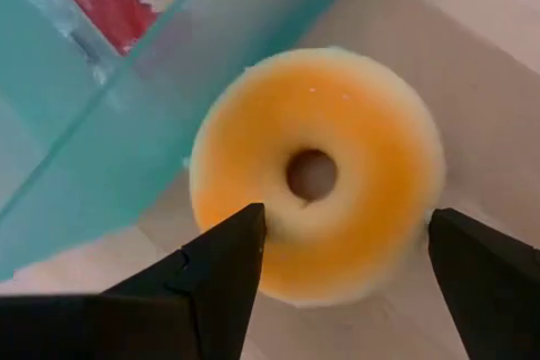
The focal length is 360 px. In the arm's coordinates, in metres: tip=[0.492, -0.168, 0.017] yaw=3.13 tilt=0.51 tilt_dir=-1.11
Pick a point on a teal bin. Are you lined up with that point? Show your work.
Teal bin: at (83, 149)
Going straight down, the gripper lands at: (349, 218)
Offset right in the image: about -0.064 m
Offset up in the image: about 0.018 m
Image right, in the arm's axes = (cos(yaw), sin(yaw)) = (cos(3.13), sin(3.13)) = (-1.000, 0.012)
Image up, in the arm's axes = (-sin(yaw), cos(yaw)) = (-0.012, -1.000)
Move = offset right * image right + offset up * image up = -0.064 * (-1.000, 0.012) + 0.018 * (-0.012, -1.000) = (0.064, -0.019) m
New position = tip + move = (0.492, -0.168) + (0.064, -0.019) = (0.556, -0.187) m
Distance to move = sqrt(0.064^2 + (-0.019)^2) = 0.067 m
Lined up (within 0.02 m)? 0.067 >= 0.02, so no
